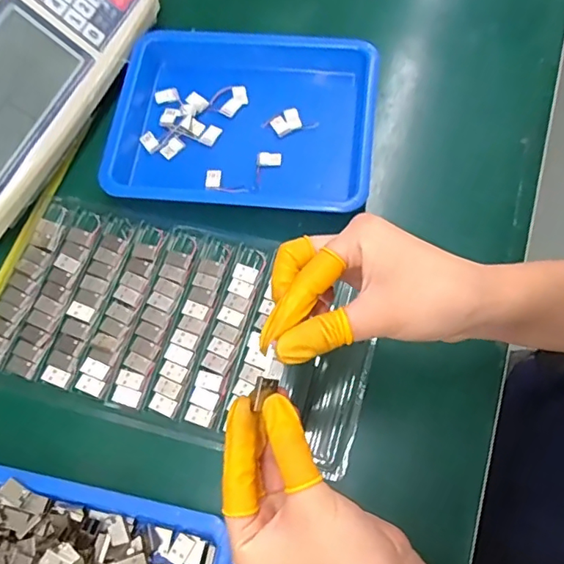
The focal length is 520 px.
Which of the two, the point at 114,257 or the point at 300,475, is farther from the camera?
the point at 114,257

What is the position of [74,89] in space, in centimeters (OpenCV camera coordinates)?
(-17.3, -15.9, 46.6)

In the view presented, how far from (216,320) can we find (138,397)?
0.260ft

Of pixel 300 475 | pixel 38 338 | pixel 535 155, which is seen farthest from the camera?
pixel 535 155

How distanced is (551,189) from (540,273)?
147.2 cm

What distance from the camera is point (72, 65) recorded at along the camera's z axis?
18.56 inches

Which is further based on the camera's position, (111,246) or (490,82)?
(490,82)

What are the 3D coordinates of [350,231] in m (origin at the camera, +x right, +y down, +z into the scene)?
(0.037, -0.026, 0.282)

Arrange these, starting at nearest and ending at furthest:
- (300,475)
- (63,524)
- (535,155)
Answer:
(300,475) < (63,524) < (535,155)

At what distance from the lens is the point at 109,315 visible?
1.336 feet

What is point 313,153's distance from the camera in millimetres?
455

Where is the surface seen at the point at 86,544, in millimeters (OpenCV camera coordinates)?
(-124, 167, 324)

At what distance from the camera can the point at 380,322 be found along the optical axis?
0.870ft

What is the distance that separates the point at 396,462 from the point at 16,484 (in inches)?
10.55

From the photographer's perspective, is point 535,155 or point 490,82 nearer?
point 535,155

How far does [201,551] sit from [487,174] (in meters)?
0.367

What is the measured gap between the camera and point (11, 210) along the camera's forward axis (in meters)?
0.431

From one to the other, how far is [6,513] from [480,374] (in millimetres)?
351

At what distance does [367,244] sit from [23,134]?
0.327 metres

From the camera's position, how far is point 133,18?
0.498 metres

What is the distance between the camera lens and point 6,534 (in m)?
0.322

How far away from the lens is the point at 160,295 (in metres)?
0.409

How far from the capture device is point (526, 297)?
26.8cm
